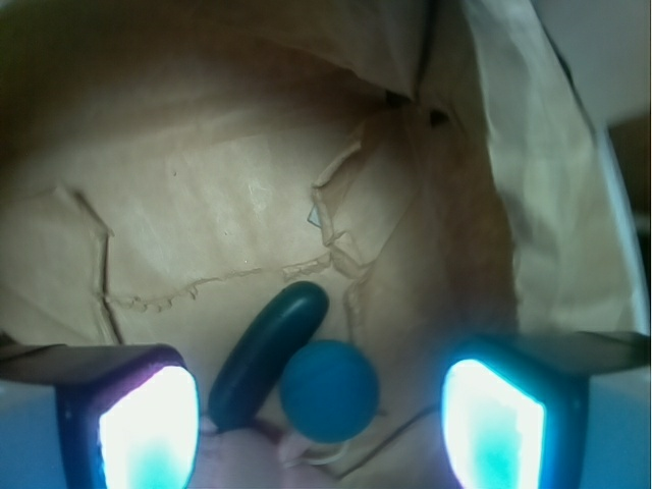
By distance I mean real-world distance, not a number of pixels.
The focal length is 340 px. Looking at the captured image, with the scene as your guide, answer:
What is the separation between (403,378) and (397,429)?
0.026 metres

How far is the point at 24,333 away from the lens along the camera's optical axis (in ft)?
0.469

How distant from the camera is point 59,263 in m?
0.146

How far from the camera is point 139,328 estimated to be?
15.2 centimetres

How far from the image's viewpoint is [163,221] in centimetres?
15.4

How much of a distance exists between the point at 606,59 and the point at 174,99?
20.1 centimetres

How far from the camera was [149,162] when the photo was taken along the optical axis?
15.1cm

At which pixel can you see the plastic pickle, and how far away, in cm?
(267, 355), 14.1 cm

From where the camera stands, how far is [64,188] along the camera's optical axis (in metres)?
0.145

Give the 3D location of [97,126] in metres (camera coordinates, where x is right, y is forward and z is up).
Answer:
(-0.093, 0.141, 0.054)

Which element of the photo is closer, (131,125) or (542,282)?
(542,282)

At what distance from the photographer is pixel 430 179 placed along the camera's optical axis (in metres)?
0.162

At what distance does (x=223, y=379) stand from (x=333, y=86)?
0.466ft

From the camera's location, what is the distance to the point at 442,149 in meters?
0.154

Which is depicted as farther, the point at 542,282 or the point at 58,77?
the point at 58,77

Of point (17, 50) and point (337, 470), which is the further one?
point (337, 470)

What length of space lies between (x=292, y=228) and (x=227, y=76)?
7.3 cm

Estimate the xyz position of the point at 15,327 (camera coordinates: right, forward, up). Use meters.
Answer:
(-0.135, 0.142, -0.036)

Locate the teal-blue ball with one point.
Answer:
[329, 390]
